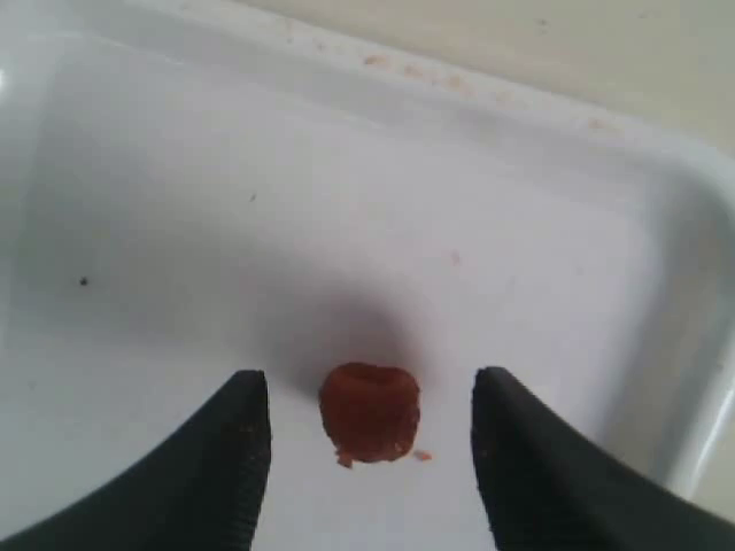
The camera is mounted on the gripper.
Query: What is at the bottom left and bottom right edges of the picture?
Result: Black gripper fingers
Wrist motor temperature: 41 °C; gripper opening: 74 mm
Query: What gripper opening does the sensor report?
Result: 74 mm
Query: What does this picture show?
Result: A small dark reddish-brown lump sits on a white, tray-like surface scattered with crumbs, with two black gripper fingers on either side of it.
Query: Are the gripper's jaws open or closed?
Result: Open
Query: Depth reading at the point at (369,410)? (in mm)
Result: About 126 mm from the camera.
